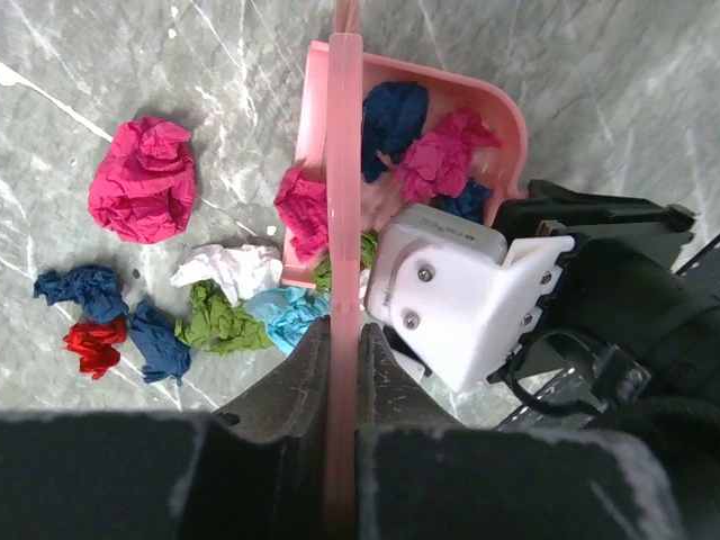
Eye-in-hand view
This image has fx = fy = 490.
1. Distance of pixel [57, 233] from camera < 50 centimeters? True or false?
True.
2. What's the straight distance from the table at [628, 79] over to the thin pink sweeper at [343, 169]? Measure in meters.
0.254 meters.
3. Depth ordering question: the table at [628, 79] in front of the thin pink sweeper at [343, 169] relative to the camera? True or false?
False.
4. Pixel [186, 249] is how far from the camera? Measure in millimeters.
315 millimeters.
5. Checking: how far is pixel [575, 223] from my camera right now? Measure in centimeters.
20.1 centimeters.
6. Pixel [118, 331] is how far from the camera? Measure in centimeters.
31.9 centimeters.
